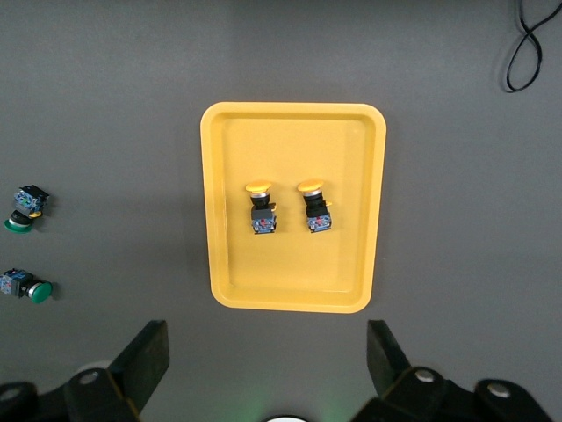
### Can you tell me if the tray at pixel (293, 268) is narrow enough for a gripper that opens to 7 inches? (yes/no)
no

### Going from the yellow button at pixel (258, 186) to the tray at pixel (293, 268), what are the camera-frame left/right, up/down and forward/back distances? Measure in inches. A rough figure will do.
right: 2 inches, down: 5 inches, forward: 3 inches

